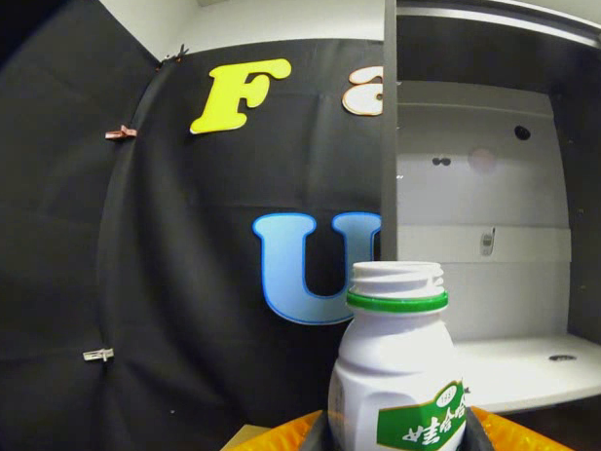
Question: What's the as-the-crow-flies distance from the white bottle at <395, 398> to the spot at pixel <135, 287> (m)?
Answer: roughly 0.865 m

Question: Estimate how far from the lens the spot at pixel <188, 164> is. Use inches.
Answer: 33.0 in or so.

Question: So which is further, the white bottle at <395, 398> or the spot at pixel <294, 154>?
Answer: The spot at pixel <294, 154> is deeper.

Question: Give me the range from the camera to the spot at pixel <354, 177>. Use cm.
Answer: That's 73.8 cm.

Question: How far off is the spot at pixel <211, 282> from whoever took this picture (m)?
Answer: About 0.756 m.

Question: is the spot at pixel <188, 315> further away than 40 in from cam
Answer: no

